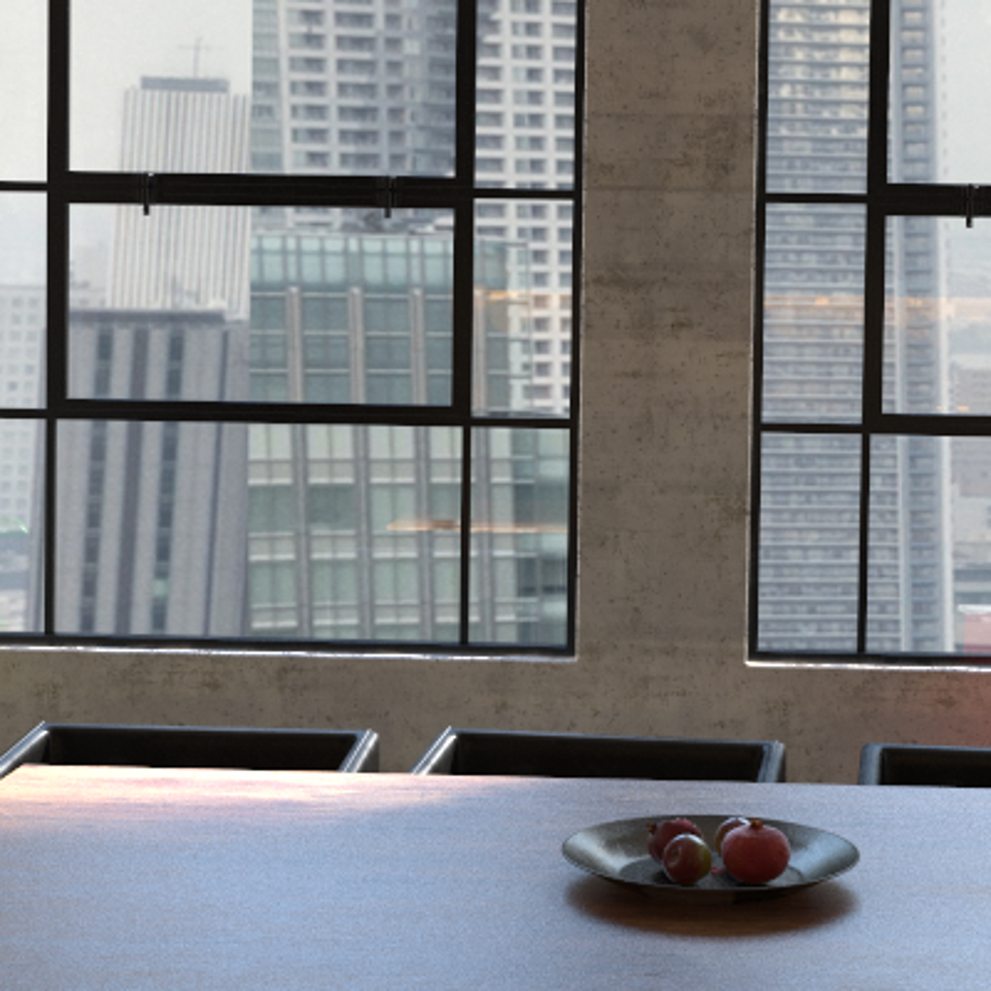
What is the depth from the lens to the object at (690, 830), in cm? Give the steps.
Opposite edges: (682, 816), (682, 883)
True size parallel to the image plane ≈ 9.9 cm
Size in the image = 883 − 816 = 67 px
Focal length ≈ 2200 px
Depth = focal length × true size ÷ size in the image = 2200 × 9.9 ÷ 67 = 325.1 cm
